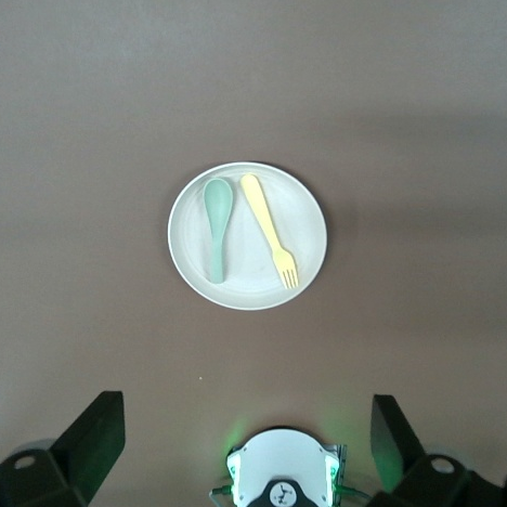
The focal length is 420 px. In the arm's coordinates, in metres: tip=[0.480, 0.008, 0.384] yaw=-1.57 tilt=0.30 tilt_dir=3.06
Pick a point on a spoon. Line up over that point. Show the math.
Spoon: at (217, 228)
Where the gripper would land: (273, 193)
Offset right in the image ~ -0.072 m
Offset up in the image ~ -0.042 m
Image right, in the arm's axes = (cos(yaw), sin(yaw)) = (cos(-1.57), sin(-1.57)) = (0.001, -1.000)
Image up, in the arm's axes = (-sin(yaw), cos(yaw)) = (1.000, 0.001)
Move = offset right * image right + offset up * image up = -0.072 * (0.001, -1.000) + (-0.042) * (1.000, 0.001) = (-0.042, 0.072) m
Goal = tip + move = (0.480, 0.008) + (-0.042, 0.072) = (0.438, 0.080) m
Length of the move = sqrt((-0.042)**2 + 0.072**2) = 0.083 m
Lined up to begin with (within 0.02 m)? 0.083 >= 0.02, so no
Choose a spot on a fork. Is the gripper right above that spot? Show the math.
Fork: at (271, 229)
Where the gripper would land: (273, 193)
Offset right in the image ~ -0.003 m
Offset up in the image ~ -0.045 m
Image right, in the arm's axes = (cos(yaw), sin(yaw)) = (cos(-1.57), sin(-1.57)) = (0.001, -1.000)
Image up, in the arm's axes = (-sin(yaw), cos(yaw)) = (1.000, 0.001)
Move = offset right * image right + offset up * image up = -0.003 * (0.001, -1.000) + (-0.045) * (1.000, 0.001) = (-0.045, 0.003) m
Goal = tip + move = (0.480, 0.008) + (-0.045, 0.003) = (0.435, 0.011) m
Length of the move = sqrt((-0.045)**2 + 0.003**2) = 0.045 m
Lined up (within 0.02 m)? 0.045 >= 0.02, so no
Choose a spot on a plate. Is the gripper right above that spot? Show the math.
Plate: at (248, 283)
Where the gripper would land: (273, 193)
Offset right in the image ~ -0.036 m
Offset up in the image ~ -0.126 m
Image right, in the arm's axes = (cos(yaw), sin(yaw)) = (cos(-1.57), sin(-1.57)) = (0.001, -1.000)
Image up, in the arm's axes = (-sin(yaw), cos(yaw)) = (1.000, 0.001)
Move = offset right * image right + offset up * image up = -0.036 * (0.001, -1.000) + (-0.126) * (1.000, 0.001) = (-0.126, 0.036) m
Goal = tip + move = (0.480, 0.008) + (-0.126, 0.036) = (0.354, 0.044) m
Length of the move = sqrt((-0.126)**2 + 0.036**2) = 0.131 m
Lined up (within 0.02 m)? 0.131 >= 0.02, so no
